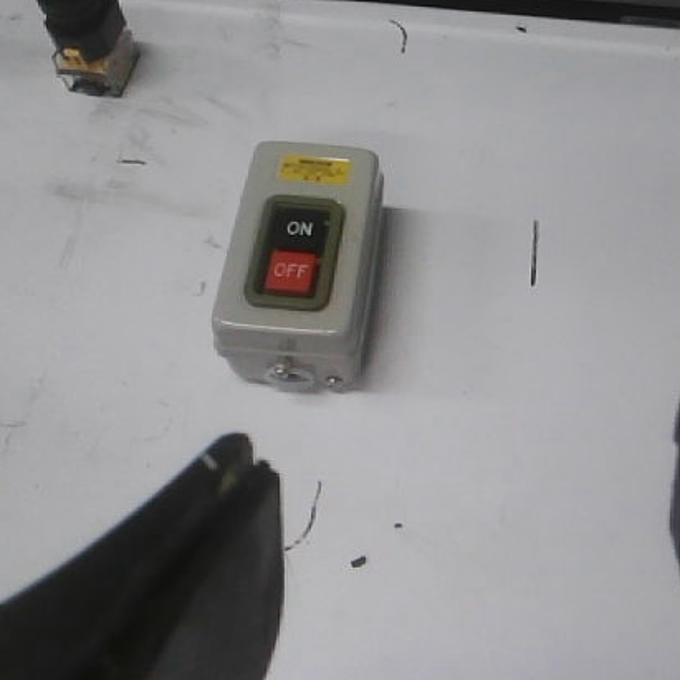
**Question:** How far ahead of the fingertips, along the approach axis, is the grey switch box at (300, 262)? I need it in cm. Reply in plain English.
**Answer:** Depth-wise, along the approach, the grey switch box at (300, 262) lies in front of the fingers by 20.4 cm.

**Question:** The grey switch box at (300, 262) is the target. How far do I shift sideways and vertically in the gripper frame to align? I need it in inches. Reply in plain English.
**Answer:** In the end effector's frame, pointing the fingers straight at the grey switch box at (300, 262) calls for a shift of 2.6 in left and 1.6 in down.

